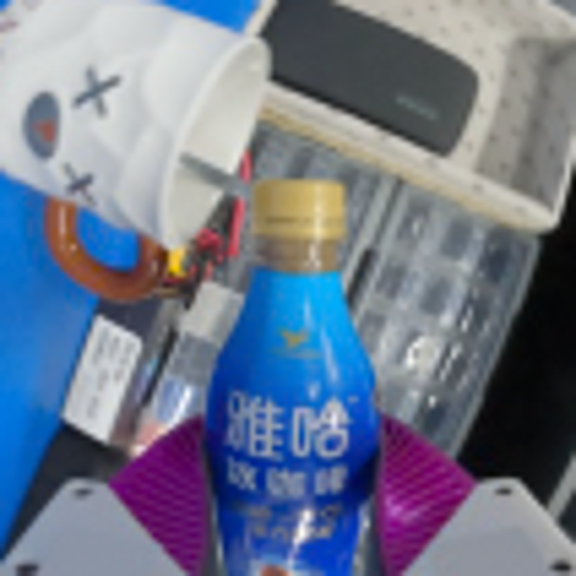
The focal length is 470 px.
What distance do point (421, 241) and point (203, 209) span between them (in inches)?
13.96

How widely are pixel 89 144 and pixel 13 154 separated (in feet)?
0.12

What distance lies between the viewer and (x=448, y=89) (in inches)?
15.66

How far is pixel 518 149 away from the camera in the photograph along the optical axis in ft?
1.55

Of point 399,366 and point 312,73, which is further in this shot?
point 399,366

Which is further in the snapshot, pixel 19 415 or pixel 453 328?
pixel 453 328

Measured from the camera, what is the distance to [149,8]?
0.423 ft

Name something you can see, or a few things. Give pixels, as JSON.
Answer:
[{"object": "clear organizer box", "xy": [437, 301]}]

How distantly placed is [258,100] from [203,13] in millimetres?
173

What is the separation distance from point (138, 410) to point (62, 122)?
0.35 m

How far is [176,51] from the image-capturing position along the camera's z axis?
12.0 cm

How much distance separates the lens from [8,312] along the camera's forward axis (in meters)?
0.23

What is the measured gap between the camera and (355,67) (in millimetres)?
400

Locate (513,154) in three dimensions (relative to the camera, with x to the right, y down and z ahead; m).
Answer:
(0.254, -0.142, 0.475)

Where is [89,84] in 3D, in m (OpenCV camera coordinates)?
(-0.057, -0.057, 0.118)

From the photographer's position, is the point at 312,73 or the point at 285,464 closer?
the point at 285,464

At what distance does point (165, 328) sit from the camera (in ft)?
1.33

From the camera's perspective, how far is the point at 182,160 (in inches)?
7.22
